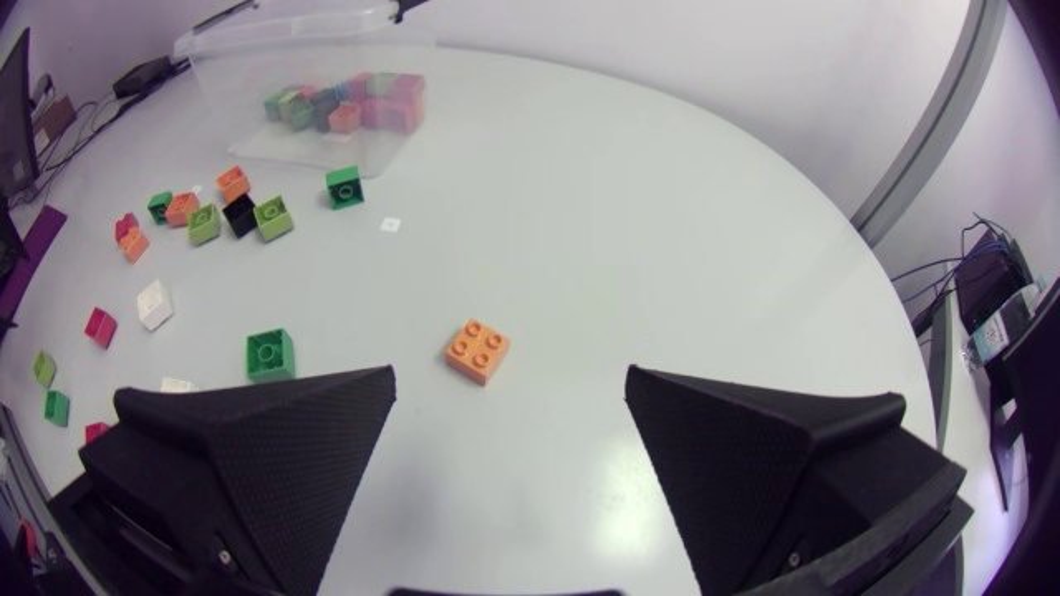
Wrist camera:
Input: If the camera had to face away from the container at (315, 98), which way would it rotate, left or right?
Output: Right
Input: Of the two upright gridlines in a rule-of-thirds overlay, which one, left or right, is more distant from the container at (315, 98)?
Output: Right
